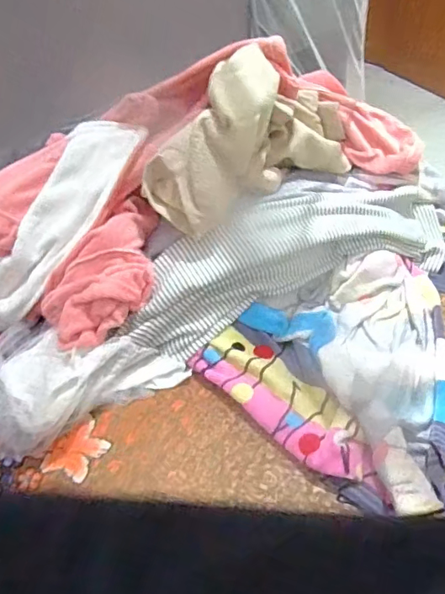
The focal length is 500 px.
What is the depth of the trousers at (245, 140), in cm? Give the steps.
Edges: (302, 88), (189, 236)
Actual span: about 29.6 cm
Span in pixels = sqrt((302 - 189)^2 + (236 - 88)^2) = 186 px
Distance from the camera = focal length * actual span / span in pixels = 500 * 29.6 / 186 = 79.6 cm
